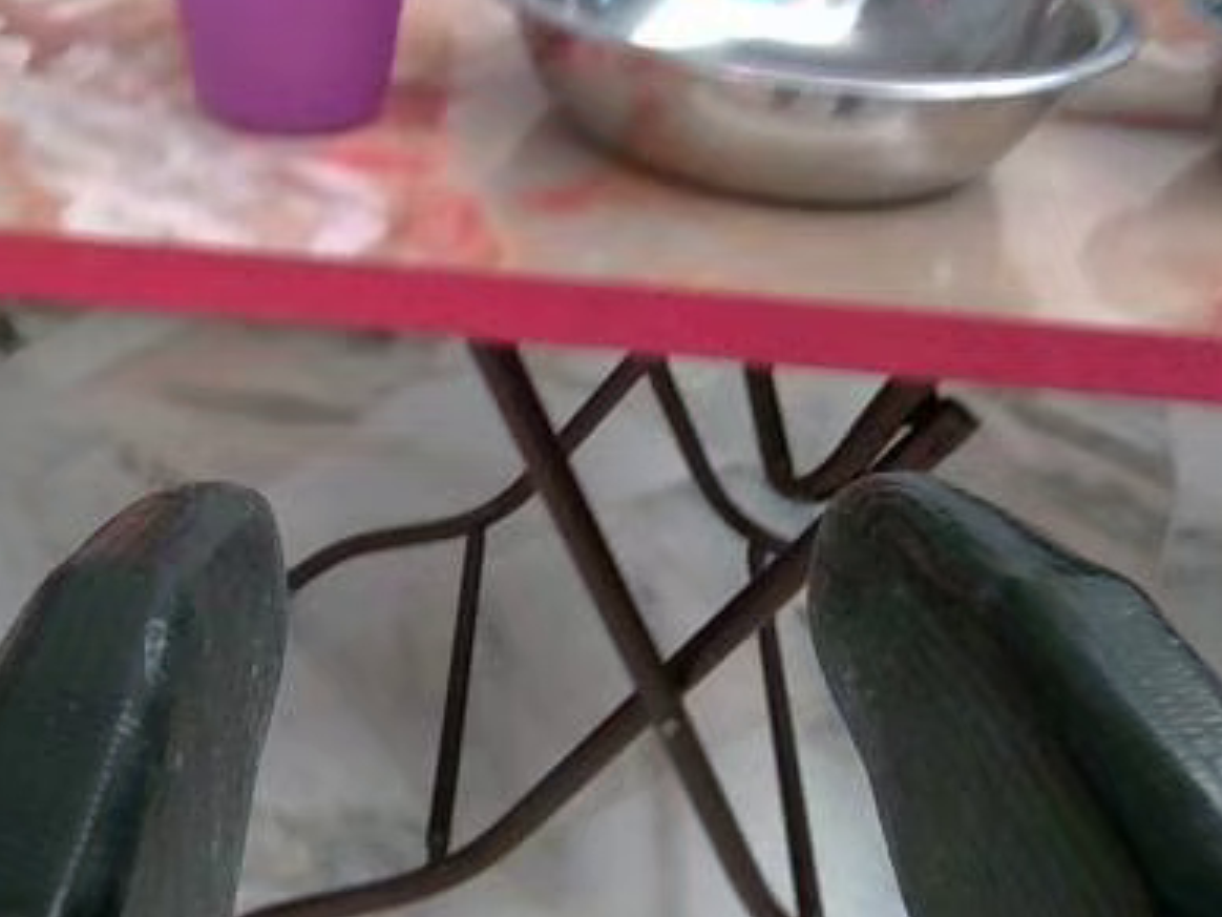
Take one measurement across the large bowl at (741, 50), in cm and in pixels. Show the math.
True span ~ 13.5 cm
Endpoints: (519, 29), (1090, 84)
Span in the image = sqrt((1090 - 519)**2 + (84 - 29)**2) = 574 px
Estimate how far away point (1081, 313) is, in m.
0.28
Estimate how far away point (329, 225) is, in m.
0.30
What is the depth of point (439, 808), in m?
0.90
